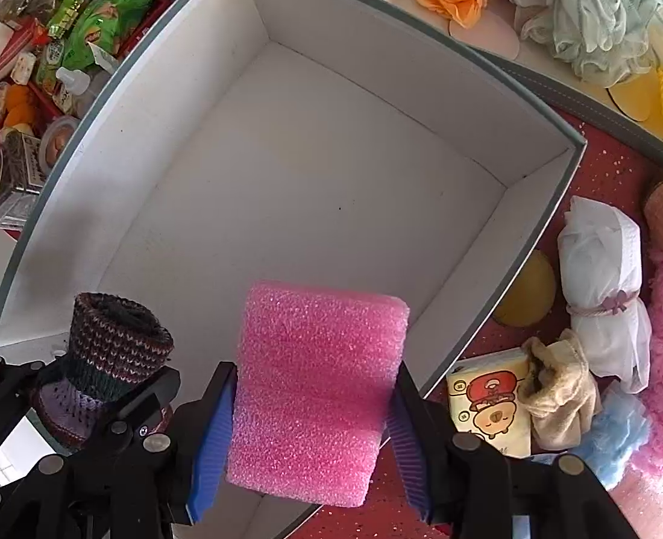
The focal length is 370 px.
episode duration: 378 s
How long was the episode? The episode lasted 378 s.
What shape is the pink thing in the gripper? A rectangular block
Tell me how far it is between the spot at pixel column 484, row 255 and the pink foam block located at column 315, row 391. ~12.0 centimetres.
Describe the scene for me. A black gripper is holding an item over an open, empty white-lined box, and another gripper at the left has a patterned knit item. Around the box there's a red speckled surface with small soft items and a wrapped white bundle on the right. Assorted colourful packages sit at the top left.
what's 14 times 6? 14 times 6 is 84.
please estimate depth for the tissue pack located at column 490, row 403 ~20.0 centimetres.
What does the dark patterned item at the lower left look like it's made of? It looks like knitted yarn.
